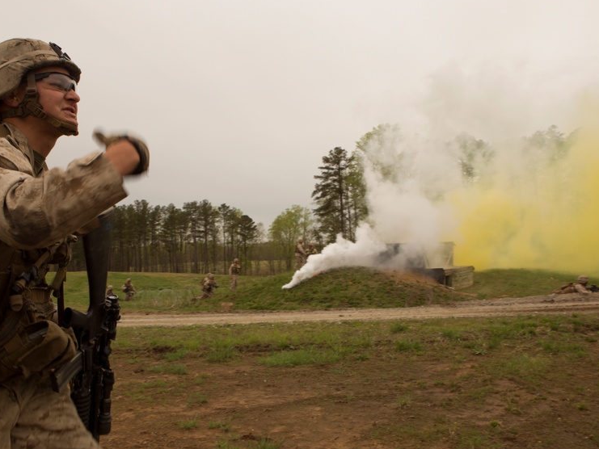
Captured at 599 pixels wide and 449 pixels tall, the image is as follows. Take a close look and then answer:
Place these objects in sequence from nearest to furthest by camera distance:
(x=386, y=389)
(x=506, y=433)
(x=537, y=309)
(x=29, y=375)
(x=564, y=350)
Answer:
(x=29, y=375) < (x=506, y=433) < (x=386, y=389) < (x=564, y=350) < (x=537, y=309)

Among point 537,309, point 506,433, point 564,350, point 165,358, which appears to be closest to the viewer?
point 506,433

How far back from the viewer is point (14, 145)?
2.06 metres

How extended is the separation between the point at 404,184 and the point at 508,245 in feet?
33.8

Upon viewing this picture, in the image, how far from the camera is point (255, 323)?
15.4 metres

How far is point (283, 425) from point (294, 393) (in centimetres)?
115

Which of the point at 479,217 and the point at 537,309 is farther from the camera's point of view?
the point at 479,217

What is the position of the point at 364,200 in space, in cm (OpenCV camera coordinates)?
(574, -211, 4515)

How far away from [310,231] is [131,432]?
53396 mm

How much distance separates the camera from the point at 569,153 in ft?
117

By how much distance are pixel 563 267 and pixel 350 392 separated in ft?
91.7

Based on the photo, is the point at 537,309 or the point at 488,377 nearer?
the point at 488,377

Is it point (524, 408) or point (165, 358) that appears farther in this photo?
point (165, 358)

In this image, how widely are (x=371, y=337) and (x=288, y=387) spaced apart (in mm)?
3576

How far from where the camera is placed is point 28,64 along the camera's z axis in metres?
2.15

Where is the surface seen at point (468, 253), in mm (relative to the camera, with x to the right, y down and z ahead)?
(11351, 1990, 34272)

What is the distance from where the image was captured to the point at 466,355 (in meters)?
7.83

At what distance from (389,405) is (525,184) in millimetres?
35274

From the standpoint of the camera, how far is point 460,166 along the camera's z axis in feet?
116

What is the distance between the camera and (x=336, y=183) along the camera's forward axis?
4883 centimetres

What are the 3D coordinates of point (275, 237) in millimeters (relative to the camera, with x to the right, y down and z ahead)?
(-2883, 1595, 60109)

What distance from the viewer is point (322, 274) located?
24144mm

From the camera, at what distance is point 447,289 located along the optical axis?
2314 centimetres
